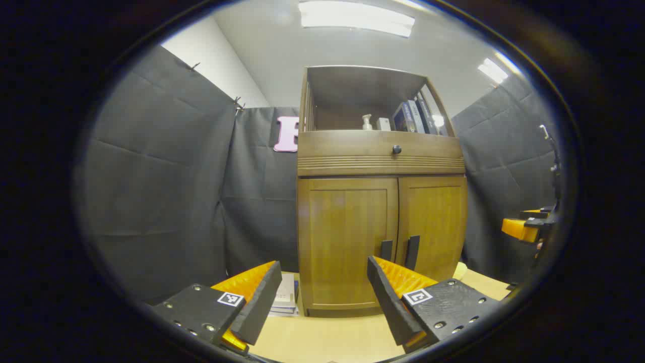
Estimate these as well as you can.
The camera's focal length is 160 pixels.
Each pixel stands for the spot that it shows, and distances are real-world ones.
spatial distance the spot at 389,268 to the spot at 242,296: 10 cm.
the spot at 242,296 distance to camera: 6 cm.
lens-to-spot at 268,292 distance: 8 cm.
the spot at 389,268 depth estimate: 10 cm.
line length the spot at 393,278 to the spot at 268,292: 9 cm.
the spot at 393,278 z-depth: 8 cm.
